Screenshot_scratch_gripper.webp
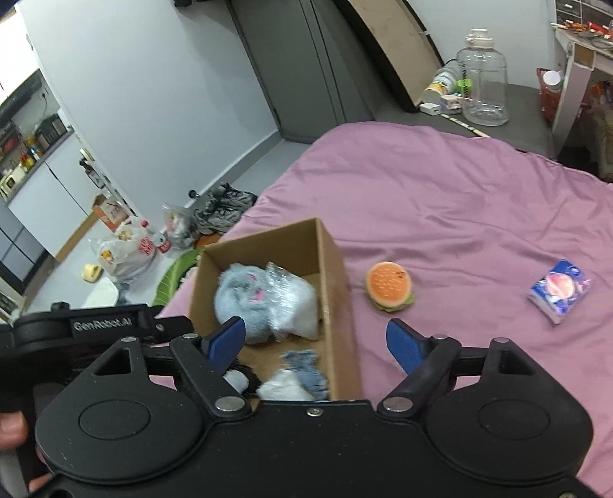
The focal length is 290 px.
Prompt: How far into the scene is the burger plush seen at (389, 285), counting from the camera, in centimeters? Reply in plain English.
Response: The camera is 29.3cm from the burger plush seen at (389, 285).

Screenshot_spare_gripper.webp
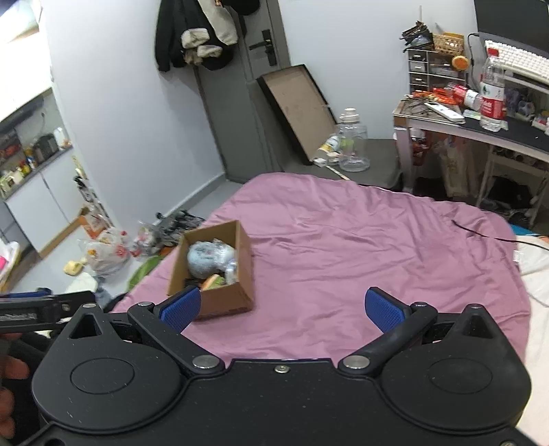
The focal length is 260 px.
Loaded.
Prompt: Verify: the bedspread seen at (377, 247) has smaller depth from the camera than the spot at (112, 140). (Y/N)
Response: Y

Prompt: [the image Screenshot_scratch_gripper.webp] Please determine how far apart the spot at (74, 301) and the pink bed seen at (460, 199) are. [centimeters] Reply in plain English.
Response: Around 193.9cm, point to point.

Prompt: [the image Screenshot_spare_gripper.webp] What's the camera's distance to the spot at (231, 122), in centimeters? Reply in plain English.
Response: The spot at (231, 122) sits about 157.6cm away.

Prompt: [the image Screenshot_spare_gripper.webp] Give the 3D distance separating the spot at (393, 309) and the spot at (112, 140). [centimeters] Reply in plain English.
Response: Roughly 155.0cm.

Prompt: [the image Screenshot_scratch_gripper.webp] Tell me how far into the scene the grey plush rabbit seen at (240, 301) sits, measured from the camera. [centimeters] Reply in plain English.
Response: About 28.8cm.

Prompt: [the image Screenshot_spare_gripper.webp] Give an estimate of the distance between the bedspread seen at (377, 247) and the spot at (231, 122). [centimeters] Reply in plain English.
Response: Approximately 138.2cm.

